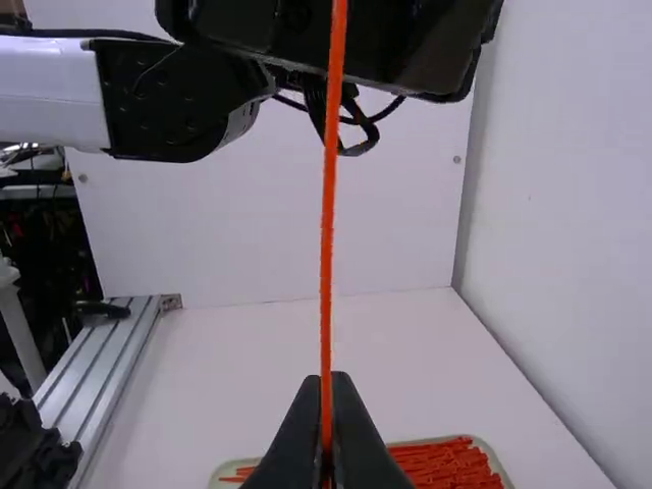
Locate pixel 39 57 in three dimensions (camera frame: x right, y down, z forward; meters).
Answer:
(-0.143, -0.095, 0.196)

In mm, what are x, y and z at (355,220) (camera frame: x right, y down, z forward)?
(58, -60, 843)

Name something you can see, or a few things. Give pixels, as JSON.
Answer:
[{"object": "cable tie", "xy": [329, 256]}]

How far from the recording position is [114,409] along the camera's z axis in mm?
601

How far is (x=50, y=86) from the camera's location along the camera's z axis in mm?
200

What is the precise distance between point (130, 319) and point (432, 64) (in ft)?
2.675

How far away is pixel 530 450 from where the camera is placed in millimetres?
544

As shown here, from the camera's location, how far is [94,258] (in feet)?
2.652

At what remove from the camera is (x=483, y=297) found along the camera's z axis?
2.759 feet

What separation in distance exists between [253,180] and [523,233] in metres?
0.506

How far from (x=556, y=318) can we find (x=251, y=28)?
666mm

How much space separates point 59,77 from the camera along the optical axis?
0.197 metres

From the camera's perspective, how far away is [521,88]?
676mm

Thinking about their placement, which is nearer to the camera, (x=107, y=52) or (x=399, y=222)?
(x=107, y=52)

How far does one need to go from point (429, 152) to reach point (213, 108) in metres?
0.680

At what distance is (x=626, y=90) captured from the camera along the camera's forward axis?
47.9cm

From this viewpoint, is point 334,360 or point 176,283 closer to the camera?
point 334,360

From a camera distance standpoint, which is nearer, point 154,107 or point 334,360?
point 154,107
